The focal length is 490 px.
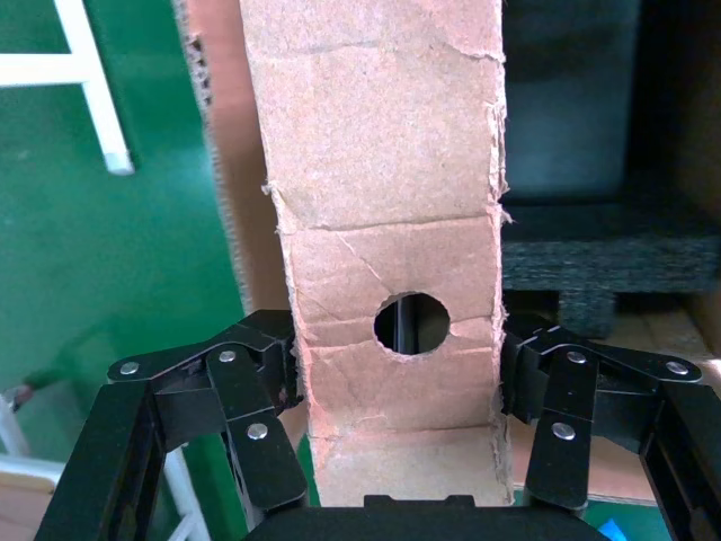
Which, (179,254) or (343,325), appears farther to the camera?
(179,254)

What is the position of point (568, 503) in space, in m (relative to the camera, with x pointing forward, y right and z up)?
(0.077, 0.033, -0.037)

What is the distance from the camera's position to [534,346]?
0.128m

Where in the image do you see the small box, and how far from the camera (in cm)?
(386,227), 11.6 cm

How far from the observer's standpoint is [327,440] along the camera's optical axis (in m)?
0.133

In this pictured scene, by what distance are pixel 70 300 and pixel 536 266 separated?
152.2cm

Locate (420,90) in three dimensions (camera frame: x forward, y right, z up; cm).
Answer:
(10.7, 1.3, 3.9)

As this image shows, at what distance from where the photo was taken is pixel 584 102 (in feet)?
1.261

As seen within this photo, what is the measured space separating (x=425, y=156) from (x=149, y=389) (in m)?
0.082

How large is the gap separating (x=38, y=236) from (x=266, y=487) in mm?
1607

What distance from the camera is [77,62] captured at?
109.2cm

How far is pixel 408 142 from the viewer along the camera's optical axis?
0.110m

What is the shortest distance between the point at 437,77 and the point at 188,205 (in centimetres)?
119.1

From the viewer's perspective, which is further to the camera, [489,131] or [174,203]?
[174,203]

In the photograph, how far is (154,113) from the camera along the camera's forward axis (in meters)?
1.116

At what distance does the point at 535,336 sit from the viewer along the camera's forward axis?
134 mm

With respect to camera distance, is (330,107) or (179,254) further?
(179,254)

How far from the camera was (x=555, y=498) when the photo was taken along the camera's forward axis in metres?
0.078
